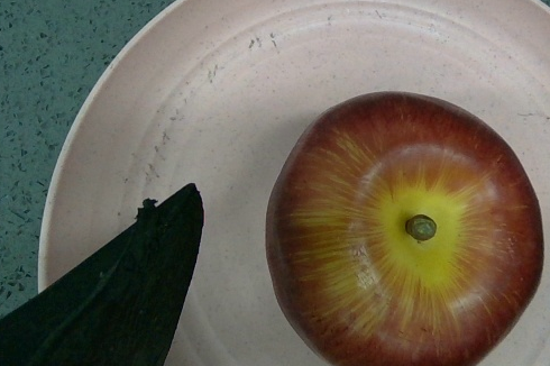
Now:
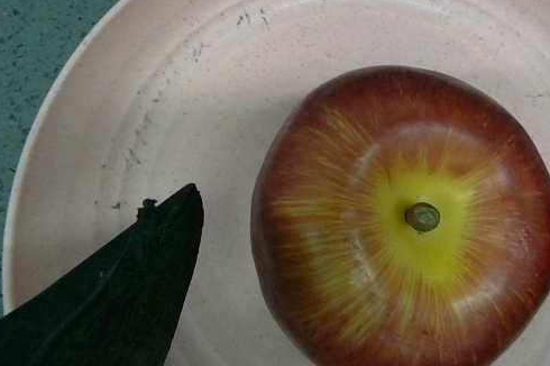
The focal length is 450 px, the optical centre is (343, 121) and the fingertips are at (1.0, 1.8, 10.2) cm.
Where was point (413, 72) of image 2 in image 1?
[413, 98]
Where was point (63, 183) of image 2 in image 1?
[90, 196]
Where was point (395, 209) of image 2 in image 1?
[396, 221]
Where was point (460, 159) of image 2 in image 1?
[454, 177]
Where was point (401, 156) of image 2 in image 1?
[402, 174]
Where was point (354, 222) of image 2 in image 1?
[361, 232]
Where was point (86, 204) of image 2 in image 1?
[110, 215]
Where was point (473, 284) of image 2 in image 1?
[465, 287]
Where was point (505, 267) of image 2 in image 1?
[494, 272]
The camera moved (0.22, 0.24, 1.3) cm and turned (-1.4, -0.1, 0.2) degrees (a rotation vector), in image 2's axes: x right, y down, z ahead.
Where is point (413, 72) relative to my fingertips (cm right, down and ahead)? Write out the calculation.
In image 1: (413, 98)
Lens distortion: small
Corrected for the turn = (413, 98) rotated by (1.4, 0.1, -0.2) degrees = (414, 87)
Disparity in y = 87 - 72 = 15 px
Pixels from centre = 87 - 121 = -34 px
Depth = (focal length × move down - pixels from centre × move ahead) / disparity = (450 × 0.24 - (-34) × 1.3) / 15 = (108 - (-44.2)) / 15 = 152.2 / 15 = 10.1 cm
Right of the camera = (x - centre x) × depth / focal length = (413 - 343) × 10.1 / 450 = 1.6 cm
Down from the camera = (y - centre y) × depth / focal length = (72 - 121) × 10.1 / 450 = -1.1 cm
From the fingertips = (right, down, depth) - fingertips = (1.6, -1.1, 10.1) - (1.0, 1.8, 10.2) = (0.6, -2.9, -0.1) cm
If I closed now, would that point be between the fingertips? no
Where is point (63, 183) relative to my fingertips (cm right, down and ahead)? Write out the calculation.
In image 1: (90, 196)
Lens distortion: small
Corrected for the turn = (90, 196) rotated by (1.4, 0.1, -0.2) degrees = (92, 186)
Disparity in x = 92 - 63 = 29 px
Pixels from centre = 92 - 343 = -251 px
Depth = (focal length × move right - pixels from centre × move ahead) / disparity = (450 × 0.22 - (-251) × 1.3) / 29 = (99 - (-326.3)) / 29 = 425.3 / 29 = 14.7 cm
Right of the camera ≈ -9.3 cm
Down from the camera ≈ 2.1 cm
From the fingertips = (right, down, depth) - fingertips = (-9.3, 2.1, 14.7) - (1.0, 1.8, 10.2) = (-10.3, 0.3, 4.5) cm
If I closed now, would that point be between the fingertips? no
